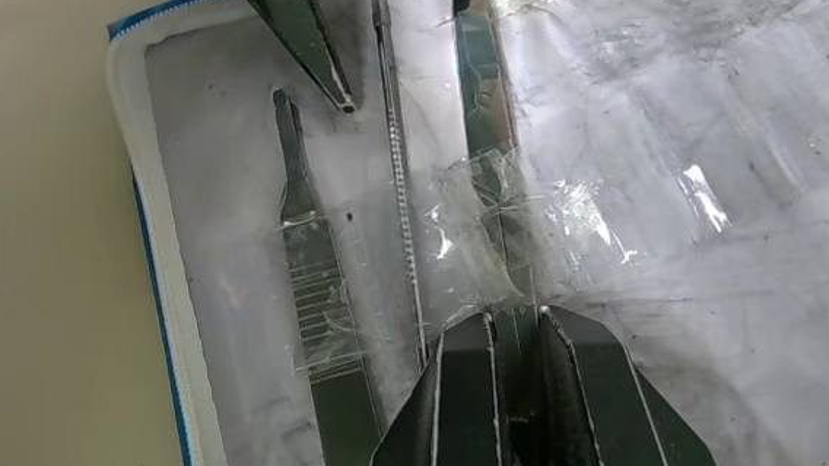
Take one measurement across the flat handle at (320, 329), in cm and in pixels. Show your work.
Actual span ≈ 1.1 cm
Opposite edges: (299, 334), (353, 323)
Apparent span = √((353 − 299)² + (334 − 323)²) = 55 px
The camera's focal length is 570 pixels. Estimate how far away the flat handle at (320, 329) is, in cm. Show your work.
Depth = focal length × actual span / apparent span = 570 × 1.1 / 55 = 11.4 cm
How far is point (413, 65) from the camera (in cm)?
12.7
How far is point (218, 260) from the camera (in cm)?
11.8
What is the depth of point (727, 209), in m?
0.112
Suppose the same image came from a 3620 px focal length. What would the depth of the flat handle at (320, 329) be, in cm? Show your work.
Depth = focal length × actual span / apparent span = 3620 × 1.1 / 55 = 72.4 cm
